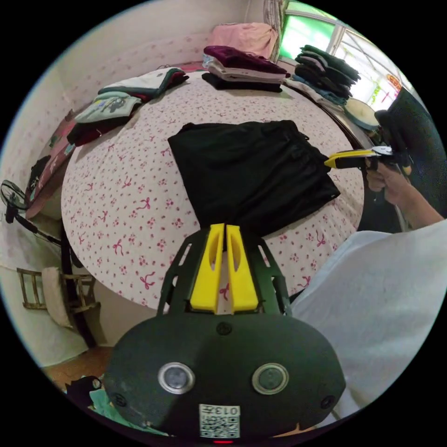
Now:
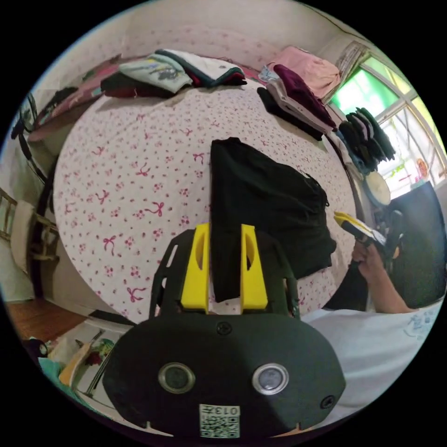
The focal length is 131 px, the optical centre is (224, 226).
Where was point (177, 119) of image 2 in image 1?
[140, 134]
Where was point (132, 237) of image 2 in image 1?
[132, 234]
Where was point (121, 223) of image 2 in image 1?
[122, 227]
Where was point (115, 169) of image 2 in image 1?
[106, 192]
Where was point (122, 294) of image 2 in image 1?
[138, 285]
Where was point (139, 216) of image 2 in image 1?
[134, 215]
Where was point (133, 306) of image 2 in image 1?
[149, 292]
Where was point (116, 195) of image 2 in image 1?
[113, 209]
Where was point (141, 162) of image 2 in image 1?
[123, 177]
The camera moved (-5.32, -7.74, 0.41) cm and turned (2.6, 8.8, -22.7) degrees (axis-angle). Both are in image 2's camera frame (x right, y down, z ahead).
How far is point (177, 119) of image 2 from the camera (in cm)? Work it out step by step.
Same point in image 1: (140, 134)
Lens distortion: too large to triangulate
Depth by eye ~ 29.9 cm
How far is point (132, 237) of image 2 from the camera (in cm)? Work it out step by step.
Same point in image 1: (132, 234)
Lens distortion: too large to triangulate
Depth by eye ~ 20.3 cm
